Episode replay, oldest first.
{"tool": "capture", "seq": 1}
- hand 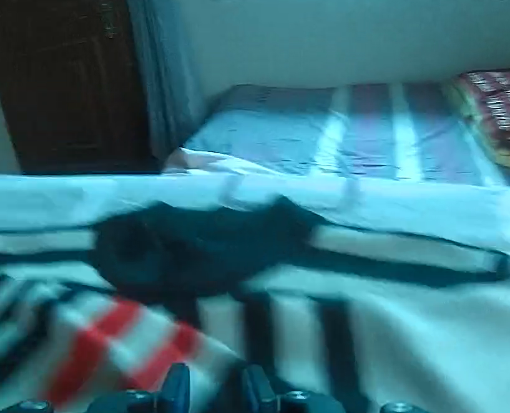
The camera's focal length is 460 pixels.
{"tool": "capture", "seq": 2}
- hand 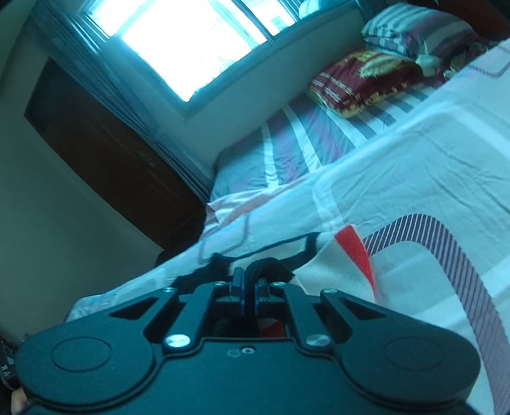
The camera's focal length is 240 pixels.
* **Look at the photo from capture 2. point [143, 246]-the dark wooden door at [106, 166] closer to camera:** The dark wooden door at [106, 166].
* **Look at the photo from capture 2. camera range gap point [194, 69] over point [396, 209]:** 4.1 feet.
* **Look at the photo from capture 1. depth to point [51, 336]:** 0.7 feet.
